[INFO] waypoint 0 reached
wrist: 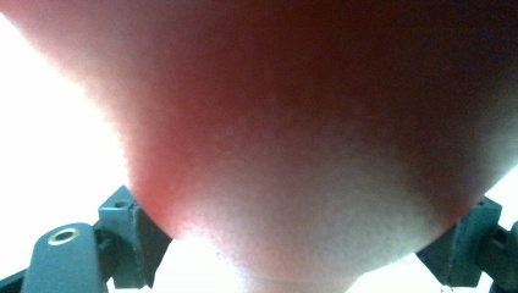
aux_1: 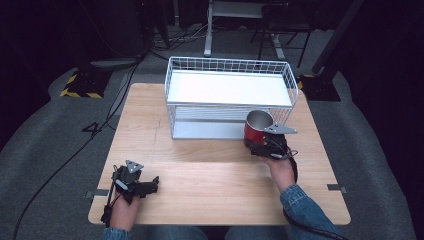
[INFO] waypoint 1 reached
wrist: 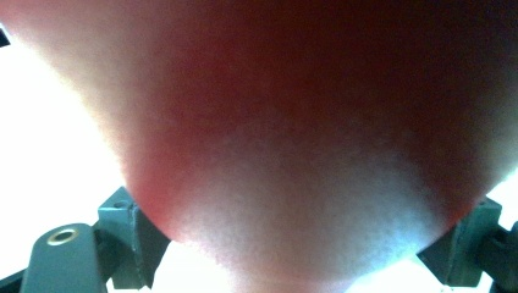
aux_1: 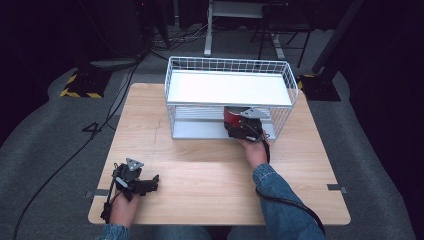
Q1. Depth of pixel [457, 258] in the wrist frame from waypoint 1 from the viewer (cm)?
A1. Pixel [457, 258] in the wrist frame from waypoint 1 sits about 6.8 cm away.

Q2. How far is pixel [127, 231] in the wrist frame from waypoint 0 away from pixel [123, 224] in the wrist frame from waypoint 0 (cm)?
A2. The distance is about 0.2 cm.

